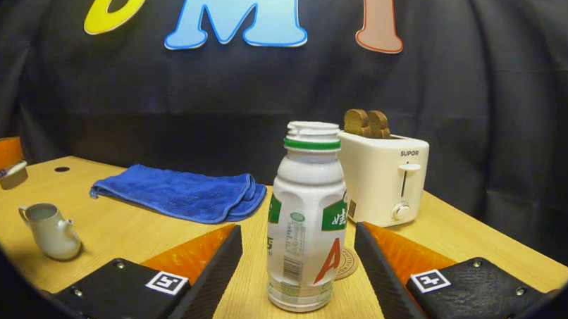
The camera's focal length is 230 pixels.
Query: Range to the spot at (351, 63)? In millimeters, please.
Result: approx. 468 mm
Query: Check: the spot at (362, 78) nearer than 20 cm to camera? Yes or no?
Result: no
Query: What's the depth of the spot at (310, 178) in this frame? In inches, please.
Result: approx. 5 in
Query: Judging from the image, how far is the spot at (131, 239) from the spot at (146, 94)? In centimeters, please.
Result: approx. 39 cm
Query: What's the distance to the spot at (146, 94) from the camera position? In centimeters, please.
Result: approx. 46 cm
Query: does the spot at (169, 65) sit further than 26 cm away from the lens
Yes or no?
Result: yes
